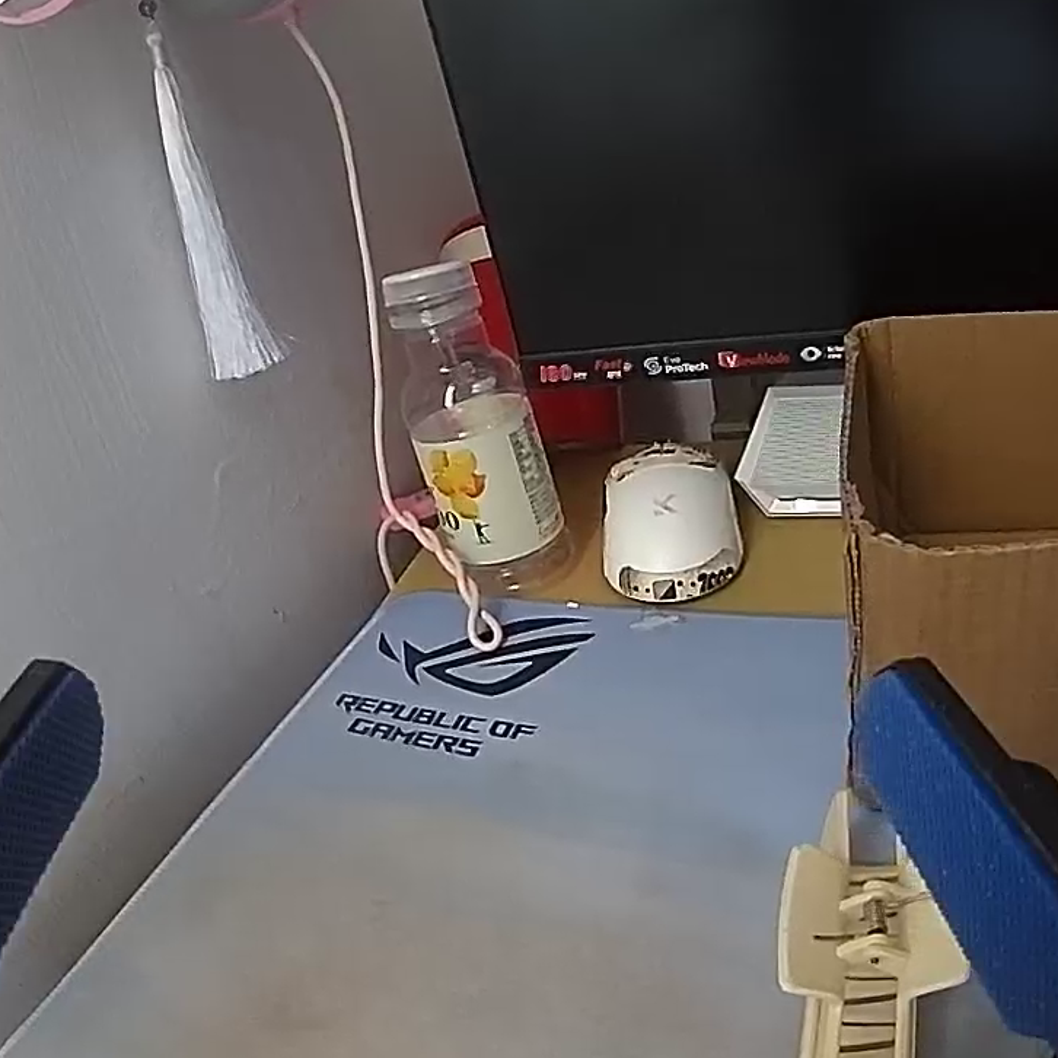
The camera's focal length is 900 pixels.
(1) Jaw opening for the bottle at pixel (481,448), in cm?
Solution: 5.5 cm
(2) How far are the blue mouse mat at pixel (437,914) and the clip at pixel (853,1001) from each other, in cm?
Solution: 14.0 cm
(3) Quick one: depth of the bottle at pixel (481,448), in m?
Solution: 0.386 m
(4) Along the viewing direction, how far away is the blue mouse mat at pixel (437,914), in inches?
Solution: 9.9 in
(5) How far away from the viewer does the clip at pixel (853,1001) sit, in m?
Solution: 0.152 m
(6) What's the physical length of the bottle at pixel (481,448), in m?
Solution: 0.140 m
